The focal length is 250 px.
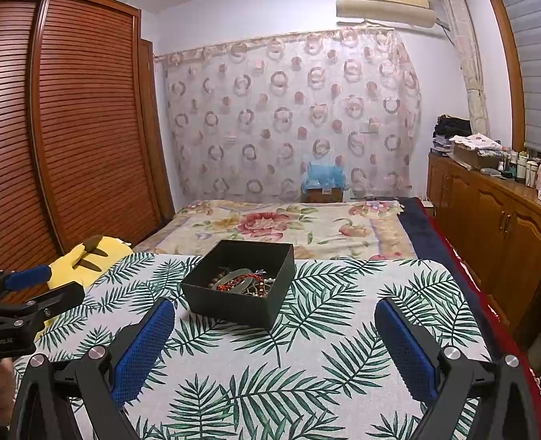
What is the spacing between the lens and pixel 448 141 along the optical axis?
1.541 meters

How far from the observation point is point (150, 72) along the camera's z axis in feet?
6.104

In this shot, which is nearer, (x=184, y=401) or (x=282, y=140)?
(x=184, y=401)

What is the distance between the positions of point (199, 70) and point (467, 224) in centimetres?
249.9

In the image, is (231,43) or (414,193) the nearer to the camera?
(231,43)

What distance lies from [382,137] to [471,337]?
1.998 metres

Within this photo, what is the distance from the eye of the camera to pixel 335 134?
1.983 m

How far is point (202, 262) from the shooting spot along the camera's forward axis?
0.364 metres

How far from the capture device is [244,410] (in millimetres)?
190

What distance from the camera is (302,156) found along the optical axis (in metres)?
2.105

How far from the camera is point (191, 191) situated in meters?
2.389

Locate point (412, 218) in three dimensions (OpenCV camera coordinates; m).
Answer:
(0.749, -0.017, 1.158)

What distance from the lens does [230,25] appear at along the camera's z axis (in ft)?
5.674

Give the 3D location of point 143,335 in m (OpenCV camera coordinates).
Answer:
(-0.050, 0.045, 0.080)

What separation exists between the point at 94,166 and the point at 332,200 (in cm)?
164.3

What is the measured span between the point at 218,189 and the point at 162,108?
3.286 ft

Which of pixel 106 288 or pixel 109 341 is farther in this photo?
pixel 106 288

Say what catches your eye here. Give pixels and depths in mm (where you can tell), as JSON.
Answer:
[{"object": "palm-leaf table cloth", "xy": [316, 362], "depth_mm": 239}, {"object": "yellow plush toy", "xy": [87, 257], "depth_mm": 644}, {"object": "black open box", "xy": [236, 302], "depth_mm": 290}, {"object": "slatted wardrobe", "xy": [55, 141]}]
